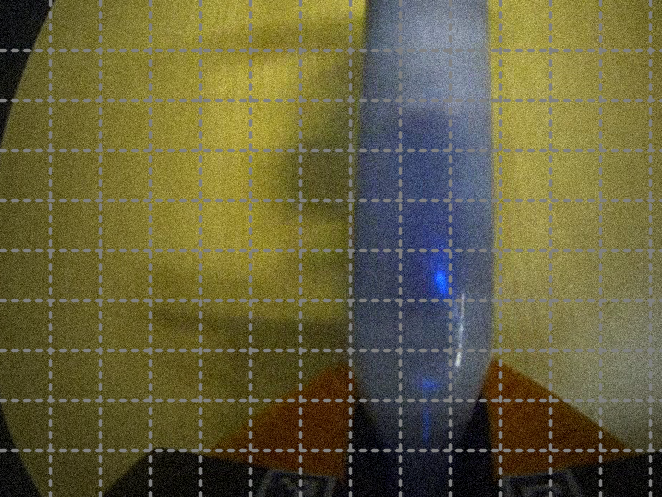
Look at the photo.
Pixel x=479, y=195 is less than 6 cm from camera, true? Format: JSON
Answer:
{"result": false}
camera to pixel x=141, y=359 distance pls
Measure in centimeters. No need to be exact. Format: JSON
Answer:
{"result_cm": 20}
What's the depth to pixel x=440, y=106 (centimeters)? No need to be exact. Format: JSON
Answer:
{"result_cm": 11}
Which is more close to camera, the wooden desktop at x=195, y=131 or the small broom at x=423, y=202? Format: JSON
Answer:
{"result": "small broom"}
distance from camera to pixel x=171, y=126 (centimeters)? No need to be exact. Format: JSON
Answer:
{"result_cm": 21}
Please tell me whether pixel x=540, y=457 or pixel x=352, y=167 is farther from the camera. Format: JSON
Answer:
{"result": "pixel x=352, y=167"}
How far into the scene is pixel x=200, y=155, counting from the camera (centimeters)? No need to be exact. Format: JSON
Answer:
{"result_cm": 20}
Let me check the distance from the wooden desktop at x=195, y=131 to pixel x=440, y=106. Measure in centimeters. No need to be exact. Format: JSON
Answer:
{"result_cm": 13}
